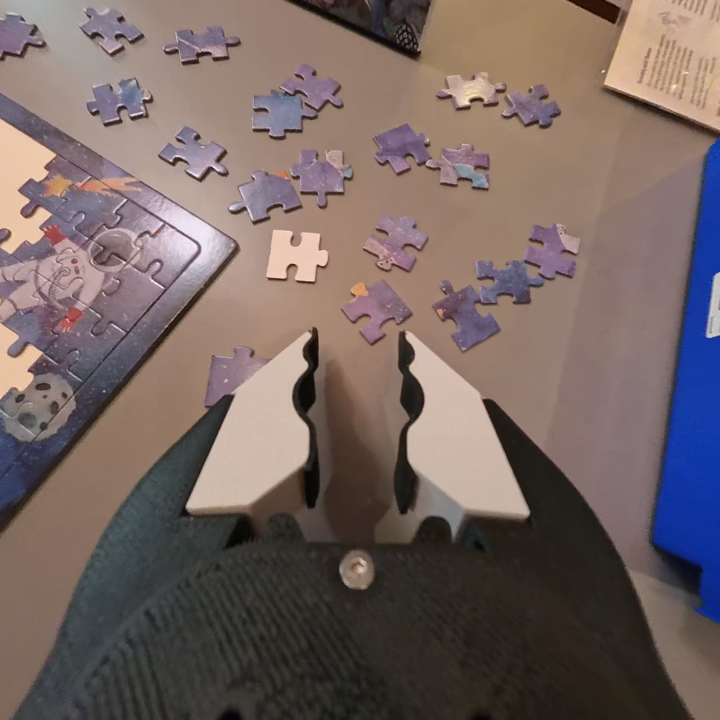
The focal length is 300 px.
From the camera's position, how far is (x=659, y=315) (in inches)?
7.16

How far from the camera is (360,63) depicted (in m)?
0.212

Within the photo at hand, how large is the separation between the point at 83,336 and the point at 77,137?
0.131 metres

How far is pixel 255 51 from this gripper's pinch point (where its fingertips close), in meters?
0.219

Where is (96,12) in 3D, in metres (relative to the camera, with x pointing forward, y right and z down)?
(0.207, -0.181, -0.238)

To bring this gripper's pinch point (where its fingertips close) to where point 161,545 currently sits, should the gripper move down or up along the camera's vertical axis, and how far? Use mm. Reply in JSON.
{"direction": "down", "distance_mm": 49}

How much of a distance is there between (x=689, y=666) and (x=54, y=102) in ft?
1.537

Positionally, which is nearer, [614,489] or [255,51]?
[614,489]

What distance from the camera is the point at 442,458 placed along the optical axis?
0.240 ft

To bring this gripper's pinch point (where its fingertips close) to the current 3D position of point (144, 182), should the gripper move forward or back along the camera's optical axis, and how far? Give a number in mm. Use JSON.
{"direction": "forward", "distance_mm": 30}

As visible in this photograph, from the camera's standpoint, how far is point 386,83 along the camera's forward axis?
210 mm

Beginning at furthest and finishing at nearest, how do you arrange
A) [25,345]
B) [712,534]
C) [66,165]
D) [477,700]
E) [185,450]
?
[66,165]
[25,345]
[712,534]
[185,450]
[477,700]

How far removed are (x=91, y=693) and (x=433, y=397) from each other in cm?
8.4

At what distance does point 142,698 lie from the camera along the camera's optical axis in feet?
0.124

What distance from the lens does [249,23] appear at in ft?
0.704

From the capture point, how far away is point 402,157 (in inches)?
7.70

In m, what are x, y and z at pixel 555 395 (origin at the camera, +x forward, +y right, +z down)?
(0.168, 0.109, 0.020)

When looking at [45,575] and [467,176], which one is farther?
[467,176]

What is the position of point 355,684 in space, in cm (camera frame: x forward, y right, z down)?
(3.9, -0.1, 4.2)

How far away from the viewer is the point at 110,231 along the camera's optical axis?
174mm

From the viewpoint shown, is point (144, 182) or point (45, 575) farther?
point (144, 182)

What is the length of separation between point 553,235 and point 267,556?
0.737ft

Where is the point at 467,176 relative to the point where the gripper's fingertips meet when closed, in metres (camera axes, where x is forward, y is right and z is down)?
(0.043, 0.070, -0.104)

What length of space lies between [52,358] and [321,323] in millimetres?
140

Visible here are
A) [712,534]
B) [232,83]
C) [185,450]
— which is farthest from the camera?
[232,83]

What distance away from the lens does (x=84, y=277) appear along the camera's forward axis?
16.7 centimetres

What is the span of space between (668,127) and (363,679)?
347 millimetres
